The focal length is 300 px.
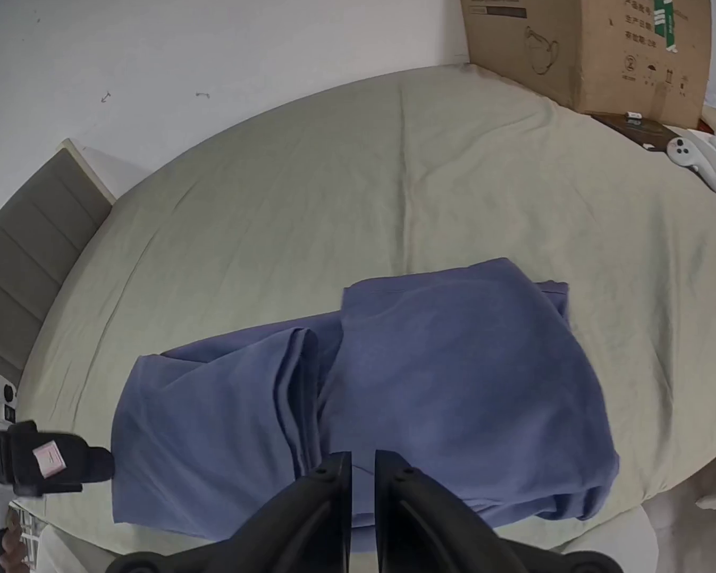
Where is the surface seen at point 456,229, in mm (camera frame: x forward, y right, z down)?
(304, 102, -62)

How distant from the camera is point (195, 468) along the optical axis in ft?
0.615

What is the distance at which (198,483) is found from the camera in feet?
0.586

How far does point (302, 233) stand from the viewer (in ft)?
1.191

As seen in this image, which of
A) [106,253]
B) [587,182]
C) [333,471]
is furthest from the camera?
[106,253]

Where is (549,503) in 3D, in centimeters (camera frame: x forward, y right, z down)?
(12.2, 11.6, 12.4)

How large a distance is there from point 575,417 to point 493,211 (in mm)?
244

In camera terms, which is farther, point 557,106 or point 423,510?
point 557,106

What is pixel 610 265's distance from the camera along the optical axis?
0.755 ft

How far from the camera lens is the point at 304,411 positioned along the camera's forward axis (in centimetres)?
20.0

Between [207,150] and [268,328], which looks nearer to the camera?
[268,328]

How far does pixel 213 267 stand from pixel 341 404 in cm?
27.8

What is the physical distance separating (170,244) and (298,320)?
364 mm

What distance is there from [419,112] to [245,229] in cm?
41.5

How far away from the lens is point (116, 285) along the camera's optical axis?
46.1 centimetres

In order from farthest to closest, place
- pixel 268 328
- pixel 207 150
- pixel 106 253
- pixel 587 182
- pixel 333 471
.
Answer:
pixel 207 150
pixel 106 253
pixel 587 182
pixel 268 328
pixel 333 471

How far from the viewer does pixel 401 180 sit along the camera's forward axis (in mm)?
385

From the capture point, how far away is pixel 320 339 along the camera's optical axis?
0.244 metres

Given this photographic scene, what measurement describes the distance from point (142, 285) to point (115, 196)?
3.331 ft

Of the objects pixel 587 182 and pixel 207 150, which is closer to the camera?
pixel 587 182

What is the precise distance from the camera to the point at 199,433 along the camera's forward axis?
205mm

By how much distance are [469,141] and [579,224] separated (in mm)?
230

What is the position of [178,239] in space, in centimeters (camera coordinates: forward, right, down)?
(47.2, -31.4, -9.2)
